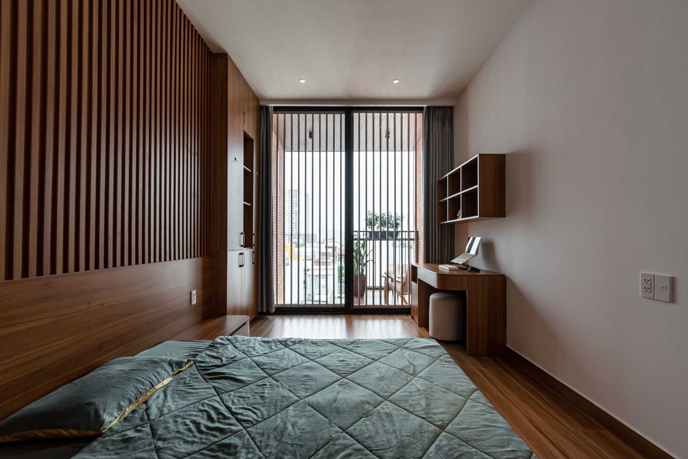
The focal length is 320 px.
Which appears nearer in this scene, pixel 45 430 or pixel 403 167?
pixel 45 430

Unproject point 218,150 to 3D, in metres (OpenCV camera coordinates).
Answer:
(-1.24, -0.78, 3.12)

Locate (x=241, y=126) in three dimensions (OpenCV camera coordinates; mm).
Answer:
(-1161, -1165, 3584)

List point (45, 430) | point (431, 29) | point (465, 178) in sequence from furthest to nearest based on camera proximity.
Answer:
point (465, 178) > point (431, 29) > point (45, 430)

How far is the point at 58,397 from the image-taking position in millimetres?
1077

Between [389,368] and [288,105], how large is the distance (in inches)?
156

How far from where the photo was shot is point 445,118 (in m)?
4.47

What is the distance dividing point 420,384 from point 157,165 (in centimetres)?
216

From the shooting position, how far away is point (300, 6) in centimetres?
257

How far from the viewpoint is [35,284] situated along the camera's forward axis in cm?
132

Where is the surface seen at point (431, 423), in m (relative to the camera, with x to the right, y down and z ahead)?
(0.29, 0.63, 1.03)

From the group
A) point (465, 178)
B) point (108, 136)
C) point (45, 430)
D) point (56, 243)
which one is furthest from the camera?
point (465, 178)

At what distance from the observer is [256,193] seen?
13.9 ft

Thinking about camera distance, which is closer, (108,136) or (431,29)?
(108,136)

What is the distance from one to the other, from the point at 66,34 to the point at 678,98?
283 cm

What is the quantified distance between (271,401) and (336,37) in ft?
10.00

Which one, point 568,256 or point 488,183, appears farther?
point 488,183

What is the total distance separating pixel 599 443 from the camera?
5.44ft

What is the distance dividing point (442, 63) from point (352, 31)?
1127 millimetres

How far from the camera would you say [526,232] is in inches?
104

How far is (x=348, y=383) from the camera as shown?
132 centimetres

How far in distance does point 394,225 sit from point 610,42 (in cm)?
312

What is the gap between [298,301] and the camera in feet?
15.1
